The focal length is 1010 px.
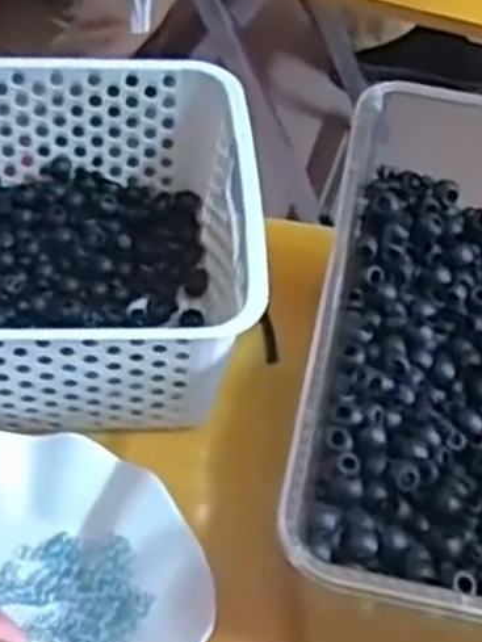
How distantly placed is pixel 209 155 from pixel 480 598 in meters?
0.328

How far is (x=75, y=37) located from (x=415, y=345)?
655 mm

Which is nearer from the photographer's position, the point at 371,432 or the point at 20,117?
the point at 371,432

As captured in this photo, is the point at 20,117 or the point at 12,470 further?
the point at 20,117

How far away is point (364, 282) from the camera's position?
562 millimetres

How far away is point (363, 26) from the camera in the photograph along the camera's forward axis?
1442 millimetres

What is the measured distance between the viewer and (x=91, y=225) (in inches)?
24.81

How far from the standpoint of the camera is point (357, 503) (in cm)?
46.8

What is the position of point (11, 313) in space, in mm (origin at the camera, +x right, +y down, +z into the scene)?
(-135, -4, 586)

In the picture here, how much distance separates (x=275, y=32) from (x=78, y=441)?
3.685 ft

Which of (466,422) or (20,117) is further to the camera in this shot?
(20,117)

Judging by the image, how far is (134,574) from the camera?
509mm

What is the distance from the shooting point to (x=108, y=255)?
0.625 meters

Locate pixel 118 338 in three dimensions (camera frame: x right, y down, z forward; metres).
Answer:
(-0.059, 0.008, 0.488)

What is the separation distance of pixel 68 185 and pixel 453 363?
26.9cm

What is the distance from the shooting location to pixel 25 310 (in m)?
0.591

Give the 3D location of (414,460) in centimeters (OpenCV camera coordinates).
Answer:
(8.3, 6.7, 48.5)

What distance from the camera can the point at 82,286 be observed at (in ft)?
2.012

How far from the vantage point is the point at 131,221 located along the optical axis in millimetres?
642

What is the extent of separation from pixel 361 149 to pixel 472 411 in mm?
148
